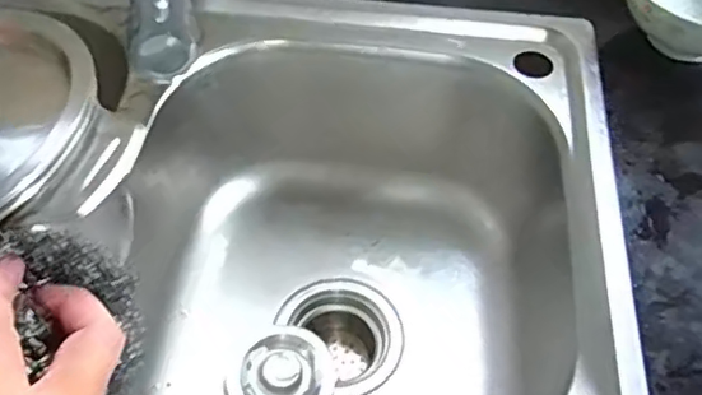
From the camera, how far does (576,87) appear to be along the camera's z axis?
1.790ft

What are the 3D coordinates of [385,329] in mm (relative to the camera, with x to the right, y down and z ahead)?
(29, 111, 617)

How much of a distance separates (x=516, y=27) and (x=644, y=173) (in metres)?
0.161

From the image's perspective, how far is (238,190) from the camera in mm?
659

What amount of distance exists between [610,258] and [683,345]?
0.065 metres

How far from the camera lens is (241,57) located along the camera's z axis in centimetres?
58.1

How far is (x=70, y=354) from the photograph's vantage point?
29.7 centimetres

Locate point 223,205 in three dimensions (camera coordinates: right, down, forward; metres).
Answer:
(-0.113, 0.007, 0.646)

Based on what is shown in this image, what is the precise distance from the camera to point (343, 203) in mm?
684

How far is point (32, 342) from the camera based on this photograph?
30.5 centimetres

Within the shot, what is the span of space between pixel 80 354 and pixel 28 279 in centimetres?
4.8

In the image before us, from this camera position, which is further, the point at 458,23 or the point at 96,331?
the point at 458,23

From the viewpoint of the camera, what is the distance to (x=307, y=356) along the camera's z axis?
22.99 inches

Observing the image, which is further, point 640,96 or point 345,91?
point 345,91

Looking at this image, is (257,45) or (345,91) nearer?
(257,45)

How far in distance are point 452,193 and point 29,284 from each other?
41.1 cm

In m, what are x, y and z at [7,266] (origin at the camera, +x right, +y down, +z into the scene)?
(-0.145, 0.029, 0.309)

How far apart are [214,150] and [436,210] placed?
206mm

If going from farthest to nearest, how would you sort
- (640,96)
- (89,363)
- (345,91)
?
(345,91) > (640,96) > (89,363)

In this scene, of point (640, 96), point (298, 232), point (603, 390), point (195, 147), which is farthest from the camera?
point (298, 232)

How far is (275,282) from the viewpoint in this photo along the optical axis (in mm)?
676

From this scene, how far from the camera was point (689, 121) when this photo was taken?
1.727ft

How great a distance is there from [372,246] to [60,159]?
1.260ft
